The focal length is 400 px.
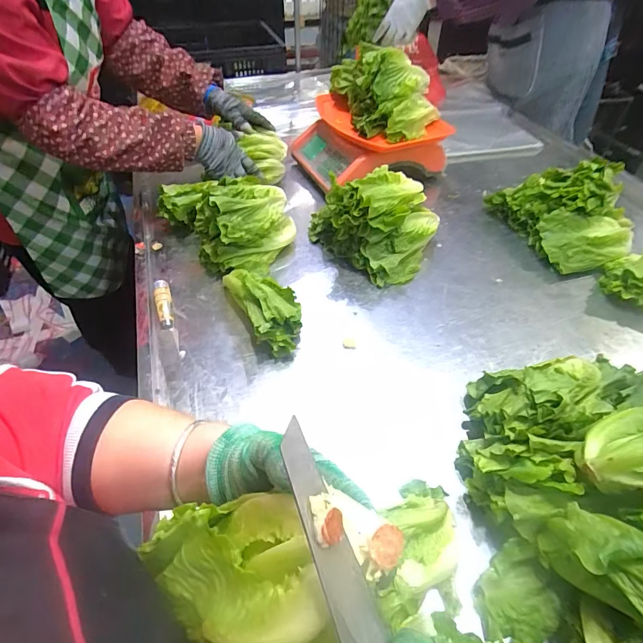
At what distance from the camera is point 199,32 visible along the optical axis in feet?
4.585

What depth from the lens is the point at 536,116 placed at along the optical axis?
120.8 cm

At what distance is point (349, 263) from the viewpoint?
2.432 feet

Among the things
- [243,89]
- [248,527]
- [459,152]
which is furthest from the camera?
[243,89]

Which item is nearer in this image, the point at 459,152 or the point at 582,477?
the point at 582,477

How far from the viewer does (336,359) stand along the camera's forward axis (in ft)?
1.973

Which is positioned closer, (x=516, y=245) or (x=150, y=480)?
(x=150, y=480)

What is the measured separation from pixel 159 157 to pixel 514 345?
704 millimetres

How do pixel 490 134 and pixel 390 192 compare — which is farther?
pixel 490 134

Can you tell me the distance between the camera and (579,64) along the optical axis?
41.95 inches

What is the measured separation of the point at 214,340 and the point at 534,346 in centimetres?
48.6

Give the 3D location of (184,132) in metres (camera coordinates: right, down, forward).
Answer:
(-0.255, -0.352, 0.747)

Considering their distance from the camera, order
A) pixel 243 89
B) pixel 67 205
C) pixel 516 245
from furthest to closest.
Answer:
pixel 243 89
pixel 67 205
pixel 516 245

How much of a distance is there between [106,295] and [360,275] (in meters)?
0.831

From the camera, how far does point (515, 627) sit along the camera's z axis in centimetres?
36.2

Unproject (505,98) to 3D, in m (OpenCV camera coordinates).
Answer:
(0.569, -0.690, 1.241)

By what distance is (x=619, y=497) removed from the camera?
0.393m

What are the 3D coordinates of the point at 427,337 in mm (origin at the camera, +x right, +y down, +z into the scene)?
(164, 25, 622)

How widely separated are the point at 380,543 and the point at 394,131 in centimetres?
80.3

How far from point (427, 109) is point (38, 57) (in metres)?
0.697

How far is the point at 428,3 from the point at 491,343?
0.935 m

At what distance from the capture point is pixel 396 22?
1.055 metres

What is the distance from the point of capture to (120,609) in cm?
21.0
